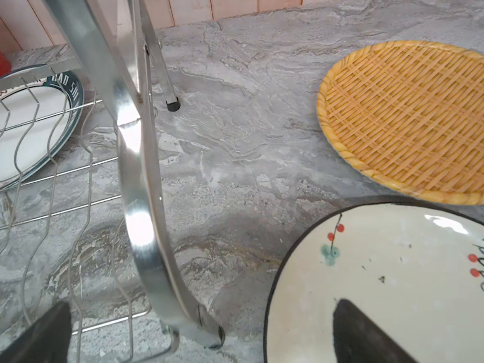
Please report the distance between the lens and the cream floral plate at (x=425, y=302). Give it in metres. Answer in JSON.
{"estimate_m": 0.186}

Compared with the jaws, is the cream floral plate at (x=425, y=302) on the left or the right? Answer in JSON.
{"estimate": "right"}

